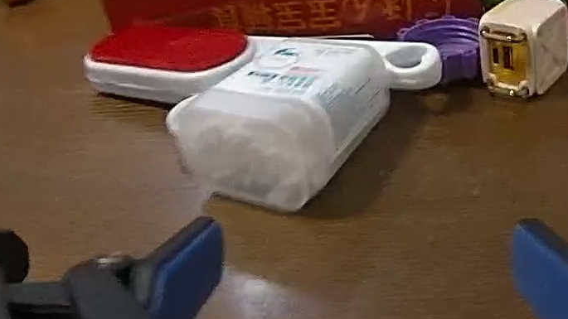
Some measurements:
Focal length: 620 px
Query: Next: overall length of the white bottle @ (264,137). Round it.
Result: The estimated length of the white bottle @ (264,137) is 10 centimeters.
Query: What's the spatial distance between the purple lid @ (457,41) and the white bottle @ (264,137)? Round it.
Result: The vector from the purple lid @ (457,41) to the white bottle @ (264,137) has a length of 14 centimeters.
